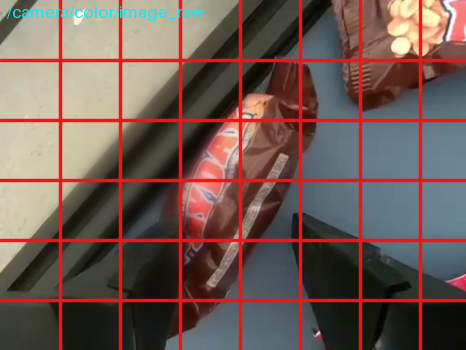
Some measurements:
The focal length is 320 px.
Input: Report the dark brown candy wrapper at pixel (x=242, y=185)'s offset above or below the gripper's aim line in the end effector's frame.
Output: Up: 2.2 cm.
